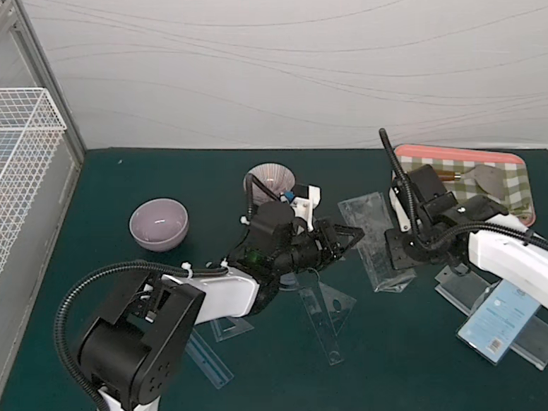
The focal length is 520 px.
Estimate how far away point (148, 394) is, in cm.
50.8
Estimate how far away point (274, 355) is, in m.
0.918
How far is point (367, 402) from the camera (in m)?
0.903
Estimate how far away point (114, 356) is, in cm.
51.6
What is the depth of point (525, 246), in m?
0.577
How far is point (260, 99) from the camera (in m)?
1.140
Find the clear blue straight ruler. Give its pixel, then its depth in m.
(208, 363), 0.907 m
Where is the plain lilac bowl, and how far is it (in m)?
(156, 224), 1.065 m
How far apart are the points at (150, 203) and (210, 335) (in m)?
0.302
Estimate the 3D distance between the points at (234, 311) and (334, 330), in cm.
31.9
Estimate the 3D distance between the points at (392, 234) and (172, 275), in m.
0.374
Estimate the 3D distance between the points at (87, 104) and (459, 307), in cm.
89.4
